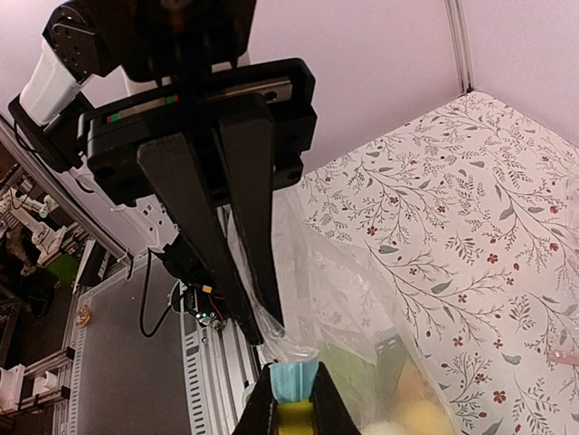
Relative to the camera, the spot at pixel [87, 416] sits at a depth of 457 mm.
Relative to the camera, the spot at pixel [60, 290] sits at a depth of 2546 mm.
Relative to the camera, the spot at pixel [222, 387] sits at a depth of 418 mm.
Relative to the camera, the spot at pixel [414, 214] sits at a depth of 497 mm.
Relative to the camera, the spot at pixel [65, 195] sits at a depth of 578 mm.
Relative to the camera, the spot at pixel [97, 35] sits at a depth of 138 mm.
